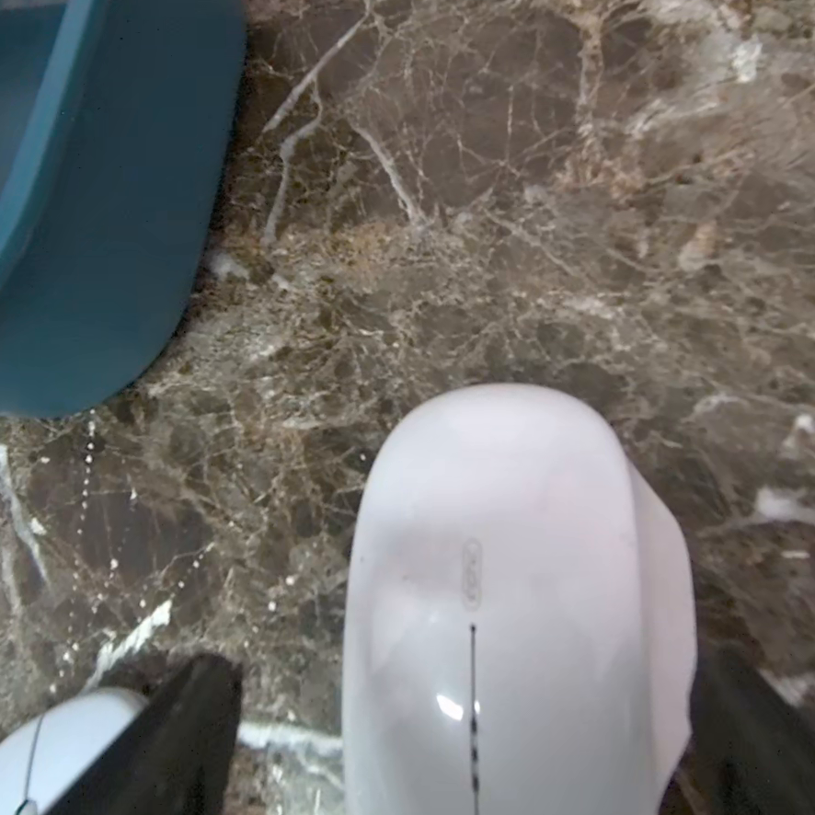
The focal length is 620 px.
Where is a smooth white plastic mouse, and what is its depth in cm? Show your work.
Position in the image: (520, 598)
Edges: (345, 636), (694, 636)
Span in pixels = 694 - 345 = 349 px
Real span ≈ 6.5 cm
Depth = focal length × real span / span in pixels = 620 × 6.5 / 349 = 11.5 cm
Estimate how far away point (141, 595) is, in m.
0.159
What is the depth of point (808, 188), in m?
0.143
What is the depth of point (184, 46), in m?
0.152
